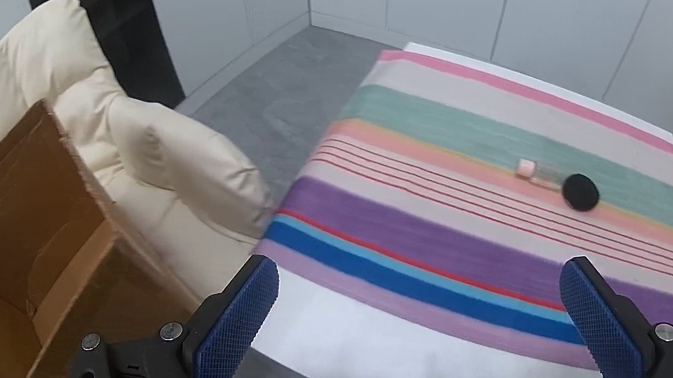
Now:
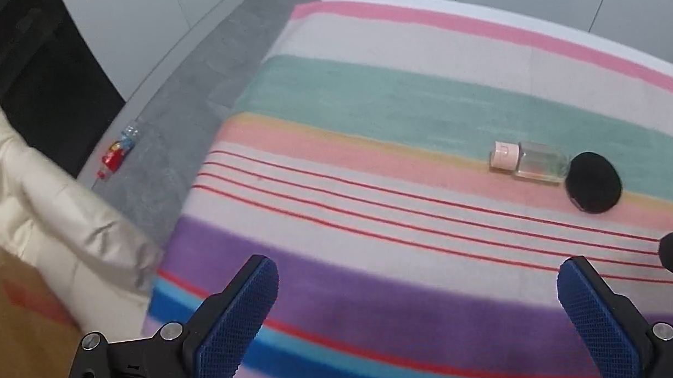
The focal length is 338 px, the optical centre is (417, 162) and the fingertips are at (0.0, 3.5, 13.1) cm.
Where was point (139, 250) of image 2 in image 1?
[265, 194]
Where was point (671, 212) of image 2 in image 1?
[638, 221]
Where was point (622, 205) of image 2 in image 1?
[603, 211]
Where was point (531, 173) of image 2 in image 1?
[541, 181]
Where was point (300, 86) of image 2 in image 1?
[394, 108]
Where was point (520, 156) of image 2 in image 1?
[535, 169]
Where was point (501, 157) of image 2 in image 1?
[523, 168]
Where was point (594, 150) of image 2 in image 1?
[583, 173]
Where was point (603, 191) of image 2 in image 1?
[586, 198]
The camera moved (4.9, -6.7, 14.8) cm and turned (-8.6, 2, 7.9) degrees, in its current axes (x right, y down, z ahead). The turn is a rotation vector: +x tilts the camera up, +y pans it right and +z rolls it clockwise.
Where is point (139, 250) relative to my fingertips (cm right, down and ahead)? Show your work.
Match in image 1: (265, 194)
Lens distortion: too large to triangulate
Estimated depth: about 20.2 cm
Right of the camera: about -23.0 cm
Down from the camera: about 7.3 cm
From the fingertips = (right, down, depth) - fingertips = (-23.0, 7.3, 20.2) - (0.0, 3.5, 13.1) = (-23.0, 3.8, 7.1) cm
Between the fingers? no
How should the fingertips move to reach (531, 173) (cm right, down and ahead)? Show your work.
Match in image 1: (541, 181)
Lens distortion: small
Corrected for the turn = (541, 181) rotated by (8.6, -2, -7.9) degrees = (526, 114)
Parallax in y = 114 - 173 = -59 px
Pixels from centre = 114 - 162 = -48 px
Depth = (focal length * move down - pixels from centre * move ahead) / parallax = (338 * (-6.7) - (-48) * 14.8) / (-59) = (-2264.6 - (-710.4)) / (-59) = -1554.2 / (-59) = 26.3 cm
Right of the camera: about 9.3 cm
Down from the camera: about 0.8 cm
From the fingertips = (right, down, depth) - fingertips = (9.3, 0.8, 26.3) - (0.0, 3.5, 13.1) = (9.3, -2.7, 13.2) cm
Between the fingers? no
